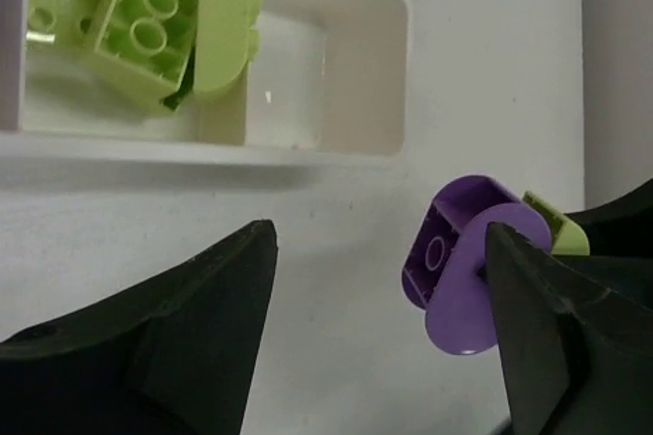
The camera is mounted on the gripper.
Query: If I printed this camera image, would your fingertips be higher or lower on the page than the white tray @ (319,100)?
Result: Lower.
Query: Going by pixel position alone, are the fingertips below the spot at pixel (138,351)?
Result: No.
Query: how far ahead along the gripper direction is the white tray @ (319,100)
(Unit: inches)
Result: 6.1 inches.
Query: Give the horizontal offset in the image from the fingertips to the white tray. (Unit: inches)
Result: 1.8 inches left.
